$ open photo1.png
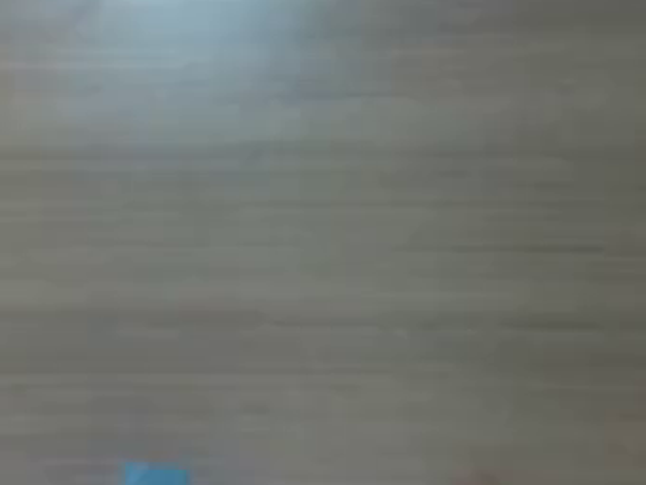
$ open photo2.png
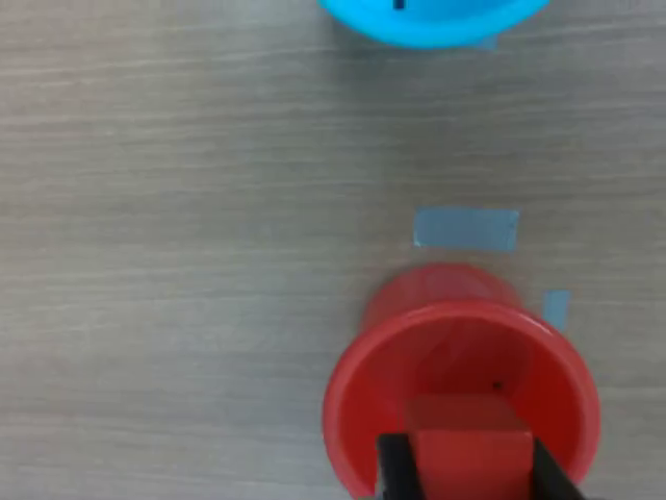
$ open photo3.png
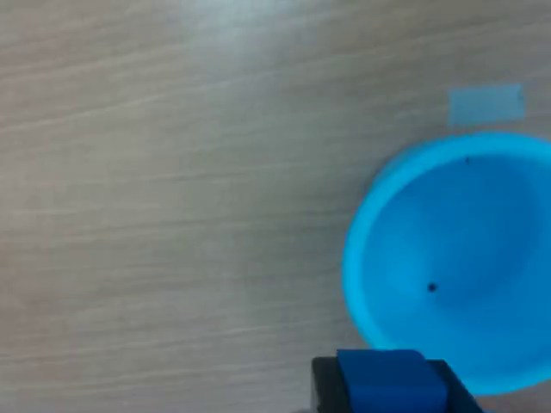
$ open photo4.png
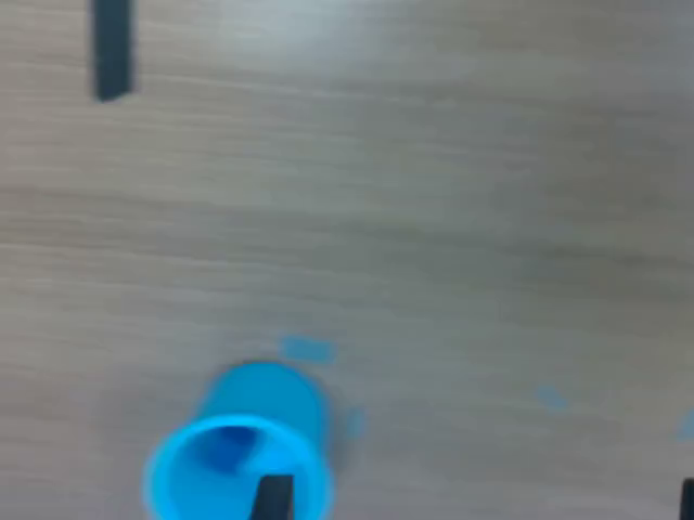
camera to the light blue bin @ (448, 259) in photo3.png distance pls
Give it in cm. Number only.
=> 26.4
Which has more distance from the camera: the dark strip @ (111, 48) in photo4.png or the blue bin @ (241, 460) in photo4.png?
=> blue bin
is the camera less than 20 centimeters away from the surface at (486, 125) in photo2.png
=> no
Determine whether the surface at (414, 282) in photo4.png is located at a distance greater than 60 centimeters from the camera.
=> no
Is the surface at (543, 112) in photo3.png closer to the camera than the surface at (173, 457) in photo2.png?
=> yes
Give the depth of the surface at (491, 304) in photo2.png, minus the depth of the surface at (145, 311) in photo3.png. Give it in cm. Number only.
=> -9.1
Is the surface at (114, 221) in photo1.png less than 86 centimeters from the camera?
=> yes
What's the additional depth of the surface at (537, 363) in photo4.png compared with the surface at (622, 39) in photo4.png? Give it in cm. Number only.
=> 7.7
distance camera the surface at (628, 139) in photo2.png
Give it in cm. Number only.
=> 26.1
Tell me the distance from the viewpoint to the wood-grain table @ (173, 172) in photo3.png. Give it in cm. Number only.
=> 27.8
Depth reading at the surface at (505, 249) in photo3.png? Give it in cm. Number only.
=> 25.7
